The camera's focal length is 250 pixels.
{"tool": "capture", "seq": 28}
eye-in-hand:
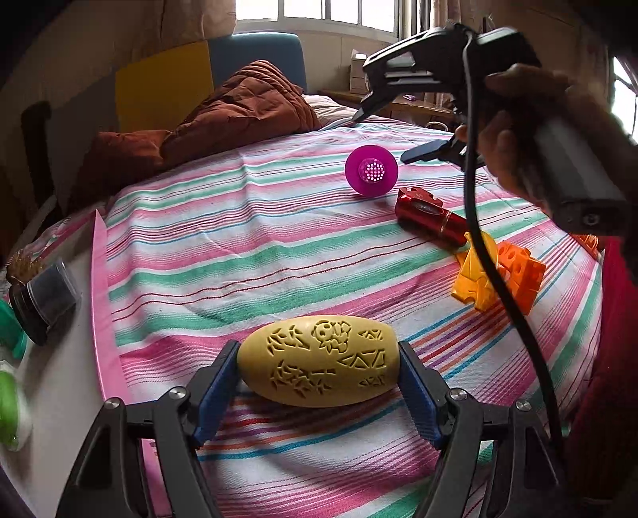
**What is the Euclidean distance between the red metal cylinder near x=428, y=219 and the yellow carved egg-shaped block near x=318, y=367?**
about 0.160 metres

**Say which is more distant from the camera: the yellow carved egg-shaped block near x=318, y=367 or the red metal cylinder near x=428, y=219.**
the red metal cylinder

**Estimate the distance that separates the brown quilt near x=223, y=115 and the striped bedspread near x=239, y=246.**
about 0.297 metres

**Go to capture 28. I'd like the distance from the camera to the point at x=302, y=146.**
about 0.345 metres

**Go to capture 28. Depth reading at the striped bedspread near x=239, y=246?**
about 0.185 metres

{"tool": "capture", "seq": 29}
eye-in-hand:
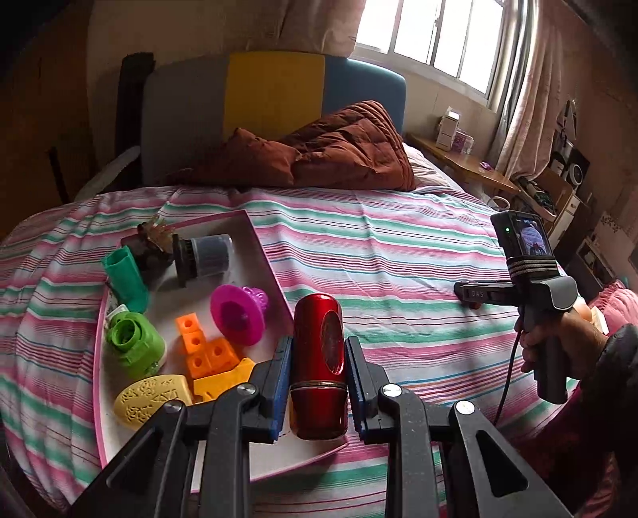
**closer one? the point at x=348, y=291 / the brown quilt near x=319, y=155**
the point at x=348, y=291

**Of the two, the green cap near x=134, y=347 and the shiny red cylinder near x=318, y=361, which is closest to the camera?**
the shiny red cylinder

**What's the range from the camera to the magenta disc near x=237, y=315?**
about 0.199 metres

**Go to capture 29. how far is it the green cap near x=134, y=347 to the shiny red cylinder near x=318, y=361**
about 0.159 metres

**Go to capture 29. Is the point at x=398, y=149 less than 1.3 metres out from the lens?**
yes

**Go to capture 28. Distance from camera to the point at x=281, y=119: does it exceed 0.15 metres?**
yes

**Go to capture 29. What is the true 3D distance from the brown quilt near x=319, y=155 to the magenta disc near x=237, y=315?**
about 0.360 metres

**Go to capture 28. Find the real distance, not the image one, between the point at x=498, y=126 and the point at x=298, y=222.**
about 0.172 metres

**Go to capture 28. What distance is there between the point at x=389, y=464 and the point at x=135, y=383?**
about 0.136 metres

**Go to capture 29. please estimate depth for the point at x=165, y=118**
about 0.675 metres

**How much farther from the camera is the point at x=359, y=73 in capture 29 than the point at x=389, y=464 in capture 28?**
0.644 metres

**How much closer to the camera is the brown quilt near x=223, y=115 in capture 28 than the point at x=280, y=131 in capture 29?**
0.492 metres

